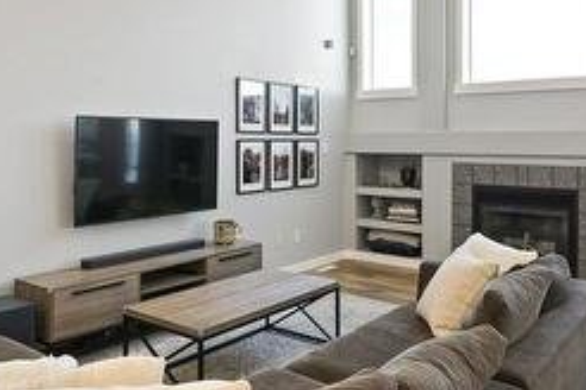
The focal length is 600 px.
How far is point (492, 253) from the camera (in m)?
2.799
